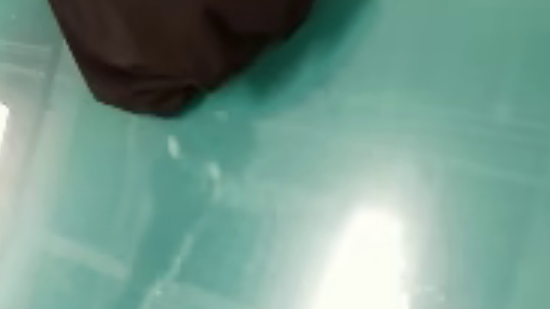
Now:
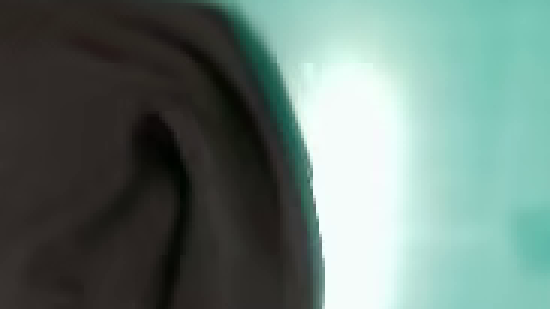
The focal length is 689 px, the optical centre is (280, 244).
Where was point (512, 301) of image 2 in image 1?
out of view
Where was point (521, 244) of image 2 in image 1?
out of view
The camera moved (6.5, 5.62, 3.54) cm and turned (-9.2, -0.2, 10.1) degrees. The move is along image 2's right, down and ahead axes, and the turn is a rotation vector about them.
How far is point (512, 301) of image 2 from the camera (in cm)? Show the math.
Same point in image 1: out of view, so can't triangulate
Depth: about 35.0 cm
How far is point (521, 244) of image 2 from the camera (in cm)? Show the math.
Same point in image 1: out of view, so can't triangulate
Depth: about 34.6 cm
